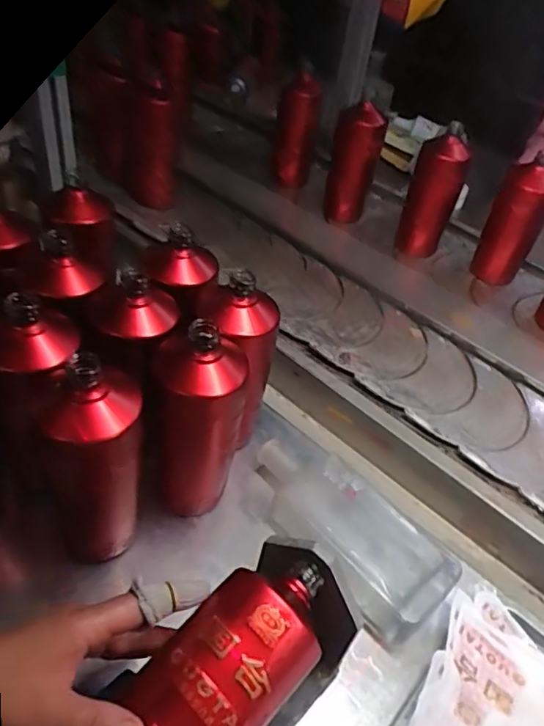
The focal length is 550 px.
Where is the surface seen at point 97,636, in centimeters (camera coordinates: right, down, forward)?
(-10.7, 16.7, 33.8)

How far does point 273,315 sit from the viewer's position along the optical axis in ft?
1.766

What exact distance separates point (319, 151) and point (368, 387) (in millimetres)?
513

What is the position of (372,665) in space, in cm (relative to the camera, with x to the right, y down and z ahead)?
(8.7, 26.4, 48.0)

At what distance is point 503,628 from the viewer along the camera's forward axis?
51.3cm

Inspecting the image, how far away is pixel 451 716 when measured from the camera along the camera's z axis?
452 mm

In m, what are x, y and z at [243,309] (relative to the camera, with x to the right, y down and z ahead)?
(-0.027, -0.049, 0.513)

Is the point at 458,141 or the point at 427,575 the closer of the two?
the point at 427,575

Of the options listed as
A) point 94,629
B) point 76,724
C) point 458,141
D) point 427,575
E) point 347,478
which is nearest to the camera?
point 76,724

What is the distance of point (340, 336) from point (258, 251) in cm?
22.9

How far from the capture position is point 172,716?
32.8cm

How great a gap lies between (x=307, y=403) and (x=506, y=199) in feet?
1.438

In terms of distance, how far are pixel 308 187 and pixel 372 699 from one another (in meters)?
0.878

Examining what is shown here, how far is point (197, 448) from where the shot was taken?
0.495m

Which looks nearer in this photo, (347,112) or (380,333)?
(380,333)

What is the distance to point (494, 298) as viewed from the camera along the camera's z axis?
92.8cm

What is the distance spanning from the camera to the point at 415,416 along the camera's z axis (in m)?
0.678

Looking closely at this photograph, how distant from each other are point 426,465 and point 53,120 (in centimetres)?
59.7

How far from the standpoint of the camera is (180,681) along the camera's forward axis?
0.336 metres

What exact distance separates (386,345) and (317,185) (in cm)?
43.6

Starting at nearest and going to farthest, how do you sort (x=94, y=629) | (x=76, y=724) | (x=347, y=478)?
(x=76, y=724), (x=94, y=629), (x=347, y=478)

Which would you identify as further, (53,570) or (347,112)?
(347,112)

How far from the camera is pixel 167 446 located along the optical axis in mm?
513
